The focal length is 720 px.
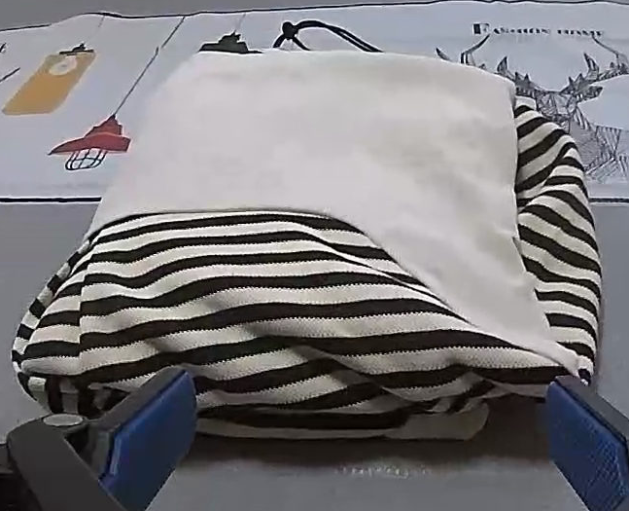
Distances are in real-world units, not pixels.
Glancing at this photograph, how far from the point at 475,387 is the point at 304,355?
0.072m

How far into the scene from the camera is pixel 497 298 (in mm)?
323

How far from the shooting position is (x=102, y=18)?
765 millimetres

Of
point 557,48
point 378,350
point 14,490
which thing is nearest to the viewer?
point 14,490

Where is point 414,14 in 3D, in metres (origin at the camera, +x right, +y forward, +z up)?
(0.096, 0.681, 0.235)

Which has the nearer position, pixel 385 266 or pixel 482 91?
pixel 385 266

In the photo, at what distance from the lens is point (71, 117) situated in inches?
23.82

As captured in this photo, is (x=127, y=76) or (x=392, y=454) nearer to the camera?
(x=392, y=454)

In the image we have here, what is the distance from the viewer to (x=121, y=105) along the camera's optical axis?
60.8cm

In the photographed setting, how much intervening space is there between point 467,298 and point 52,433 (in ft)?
0.823

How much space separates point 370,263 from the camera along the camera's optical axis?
0.328 meters

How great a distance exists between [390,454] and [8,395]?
0.697 ft

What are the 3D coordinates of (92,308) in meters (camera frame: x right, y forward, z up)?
(-0.099, 0.315, -0.024)

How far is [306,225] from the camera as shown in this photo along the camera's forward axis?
0.340m

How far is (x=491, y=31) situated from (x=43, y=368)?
0.499 meters

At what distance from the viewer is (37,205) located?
1.682ft

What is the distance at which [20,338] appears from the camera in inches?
13.37

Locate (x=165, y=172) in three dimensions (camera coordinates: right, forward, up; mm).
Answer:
(-79, 382, 43)

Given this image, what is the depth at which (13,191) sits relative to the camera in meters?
0.531

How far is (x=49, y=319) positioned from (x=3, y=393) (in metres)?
0.087

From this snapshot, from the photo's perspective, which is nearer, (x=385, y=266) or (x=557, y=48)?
(x=385, y=266)

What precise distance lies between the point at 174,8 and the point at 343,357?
0.582 meters

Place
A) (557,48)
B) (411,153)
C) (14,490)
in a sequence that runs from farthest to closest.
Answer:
(557,48)
(411,153)
(14,490)
